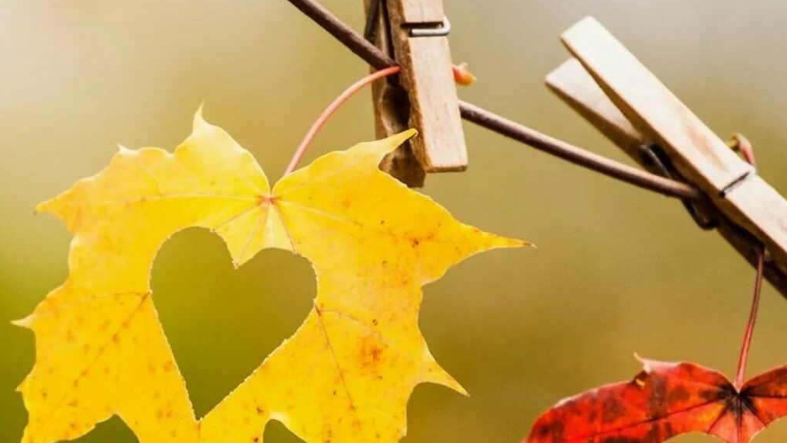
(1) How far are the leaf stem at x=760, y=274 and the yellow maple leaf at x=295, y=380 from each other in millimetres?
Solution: 91
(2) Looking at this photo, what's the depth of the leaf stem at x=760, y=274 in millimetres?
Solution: 363
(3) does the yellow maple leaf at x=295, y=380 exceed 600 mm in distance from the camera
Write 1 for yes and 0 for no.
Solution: 0
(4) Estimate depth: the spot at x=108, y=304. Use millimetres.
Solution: 353
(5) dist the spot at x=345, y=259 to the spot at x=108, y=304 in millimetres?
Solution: 46
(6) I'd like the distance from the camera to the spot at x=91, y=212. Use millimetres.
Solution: 348
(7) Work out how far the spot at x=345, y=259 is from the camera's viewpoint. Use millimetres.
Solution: 358
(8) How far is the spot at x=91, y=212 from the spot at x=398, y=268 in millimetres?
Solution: 59
